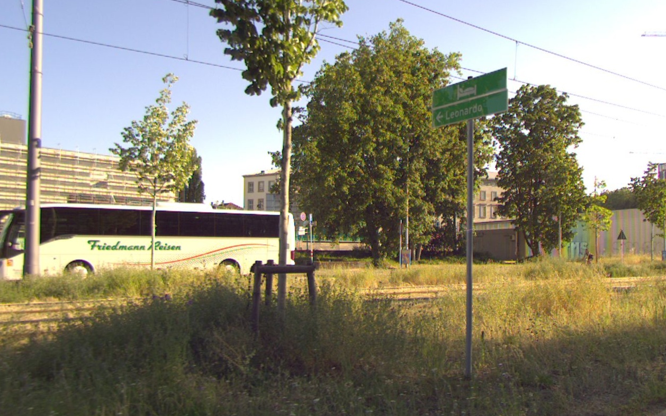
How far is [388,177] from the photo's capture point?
34.4 m

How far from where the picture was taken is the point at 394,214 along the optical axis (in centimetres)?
3560

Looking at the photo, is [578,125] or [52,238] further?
[578,125]

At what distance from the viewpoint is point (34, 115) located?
49.3ft

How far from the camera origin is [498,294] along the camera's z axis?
8396 millimetres

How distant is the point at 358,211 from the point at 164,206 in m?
14.2

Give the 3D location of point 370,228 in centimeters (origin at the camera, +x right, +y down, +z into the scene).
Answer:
(265, 138, 3551)

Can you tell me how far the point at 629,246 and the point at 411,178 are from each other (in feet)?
112

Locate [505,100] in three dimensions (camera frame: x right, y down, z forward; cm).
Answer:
(162, -96, 480)

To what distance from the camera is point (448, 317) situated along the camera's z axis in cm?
860

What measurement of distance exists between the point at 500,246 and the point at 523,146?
45.2 ft

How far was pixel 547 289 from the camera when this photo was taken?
896cm

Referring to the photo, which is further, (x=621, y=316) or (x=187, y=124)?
(x=187, y=124)

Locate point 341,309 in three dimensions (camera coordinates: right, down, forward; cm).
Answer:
(10, 104, 551)

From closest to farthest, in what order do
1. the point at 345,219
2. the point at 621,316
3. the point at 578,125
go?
the point at 621,316, the point at 345,219, the point at 578,125

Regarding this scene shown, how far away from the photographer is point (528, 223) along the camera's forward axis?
46.3 metres

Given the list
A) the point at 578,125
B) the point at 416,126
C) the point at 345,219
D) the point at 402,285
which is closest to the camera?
the point at 402,285

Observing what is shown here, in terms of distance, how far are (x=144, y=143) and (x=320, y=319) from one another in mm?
11853

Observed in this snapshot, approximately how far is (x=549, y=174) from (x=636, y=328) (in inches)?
704

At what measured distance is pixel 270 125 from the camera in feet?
19.4

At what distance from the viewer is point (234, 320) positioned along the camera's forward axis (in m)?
5.60

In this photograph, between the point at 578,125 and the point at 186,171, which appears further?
the point at 578,125

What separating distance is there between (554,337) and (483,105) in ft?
11.2
